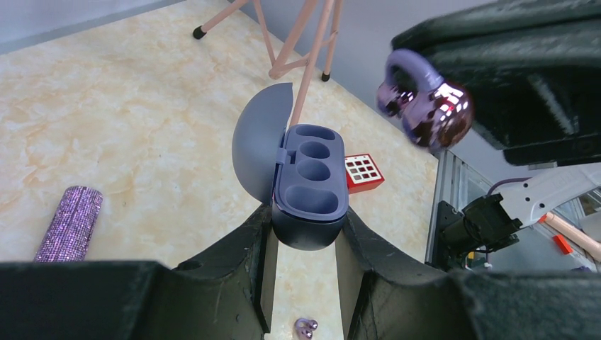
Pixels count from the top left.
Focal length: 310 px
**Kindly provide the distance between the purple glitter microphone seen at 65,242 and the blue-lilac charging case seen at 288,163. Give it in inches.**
Roughly 11.6 in.

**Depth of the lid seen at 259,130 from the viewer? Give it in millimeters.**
Roughly 109 mm.

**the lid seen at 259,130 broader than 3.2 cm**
No.

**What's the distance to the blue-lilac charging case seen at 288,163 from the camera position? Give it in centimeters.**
Roughly 11.7 cm.

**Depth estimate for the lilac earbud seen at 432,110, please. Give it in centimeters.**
Roughly 7.2 cm.

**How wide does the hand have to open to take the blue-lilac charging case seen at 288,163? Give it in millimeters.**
Roughly 58 mm.

